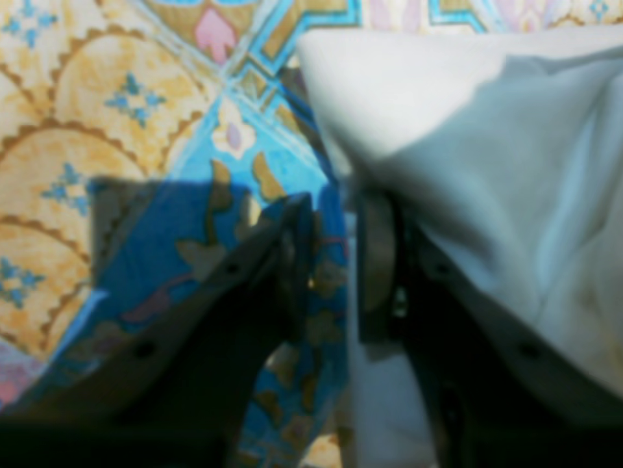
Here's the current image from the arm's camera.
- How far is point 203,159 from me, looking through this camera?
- It's about 0.106 m away.
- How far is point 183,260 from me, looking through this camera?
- It's about 0.109 m away.
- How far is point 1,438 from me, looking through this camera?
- It's about 0.043 m away.
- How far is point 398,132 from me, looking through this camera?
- It's about 0.107 m away.
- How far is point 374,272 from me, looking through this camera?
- It's about 0.089 m away.
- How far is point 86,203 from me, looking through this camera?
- It's about 0.099 m away.
